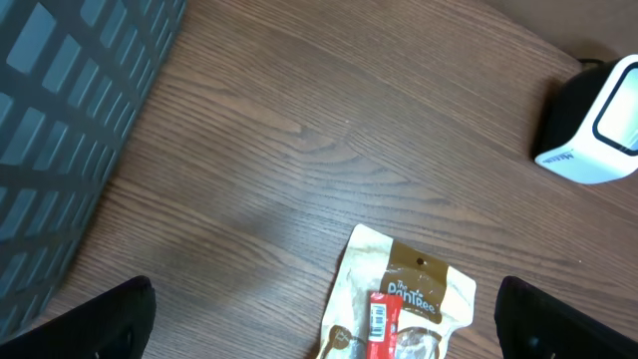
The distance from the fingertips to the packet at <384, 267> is 0.244 metres.
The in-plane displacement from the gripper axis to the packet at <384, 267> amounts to 0.064 metres to the right and 0.149 metres down.
